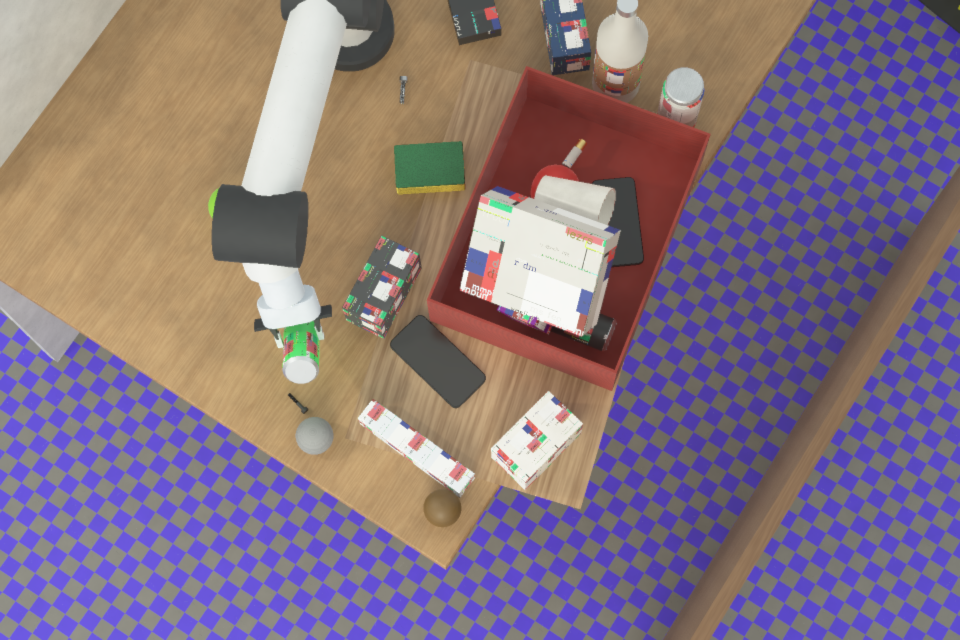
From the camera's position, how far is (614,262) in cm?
283.6

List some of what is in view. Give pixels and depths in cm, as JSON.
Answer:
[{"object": "cup", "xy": [578, 198], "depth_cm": 272.0}]

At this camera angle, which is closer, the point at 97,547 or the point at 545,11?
the point at 545,11

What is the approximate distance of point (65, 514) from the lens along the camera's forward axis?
3.540 m

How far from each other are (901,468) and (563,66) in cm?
115.8

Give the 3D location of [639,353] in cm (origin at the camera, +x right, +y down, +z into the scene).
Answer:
(31.3, 6.6, 360.3)

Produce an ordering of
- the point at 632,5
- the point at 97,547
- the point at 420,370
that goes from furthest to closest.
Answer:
the point at 97,547 > the point at 420,370 > the point at 632,5

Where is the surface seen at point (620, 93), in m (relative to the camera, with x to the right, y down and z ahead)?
(0.220, -0.354, 2.865)

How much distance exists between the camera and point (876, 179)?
12.095ft

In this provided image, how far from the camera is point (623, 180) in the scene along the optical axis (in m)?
2.869

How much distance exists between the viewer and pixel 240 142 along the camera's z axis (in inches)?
114.52

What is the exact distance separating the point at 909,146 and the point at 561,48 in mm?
1123

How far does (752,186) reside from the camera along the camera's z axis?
3.687m

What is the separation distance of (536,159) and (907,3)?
126.0 centimetres

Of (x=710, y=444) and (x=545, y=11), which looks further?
(x=710, y=444)

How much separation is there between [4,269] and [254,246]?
1.770 feet

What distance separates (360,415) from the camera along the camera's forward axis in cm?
274.6

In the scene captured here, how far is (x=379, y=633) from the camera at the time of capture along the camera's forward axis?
3.472 meters
